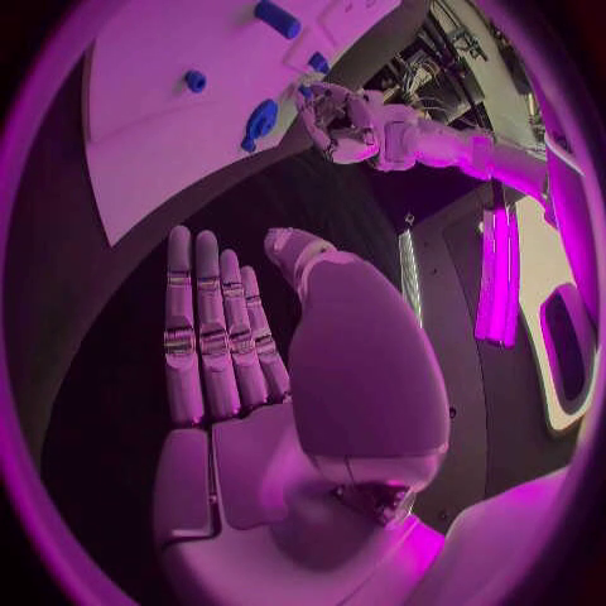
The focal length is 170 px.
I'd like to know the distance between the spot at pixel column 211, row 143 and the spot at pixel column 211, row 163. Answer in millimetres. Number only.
38

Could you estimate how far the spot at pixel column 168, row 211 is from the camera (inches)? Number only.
8.1

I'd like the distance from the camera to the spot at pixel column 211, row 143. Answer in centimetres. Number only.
16.7

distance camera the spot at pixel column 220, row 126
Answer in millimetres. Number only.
156

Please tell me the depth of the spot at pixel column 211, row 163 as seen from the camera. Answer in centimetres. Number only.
20.1

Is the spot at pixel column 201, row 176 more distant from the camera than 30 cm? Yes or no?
no

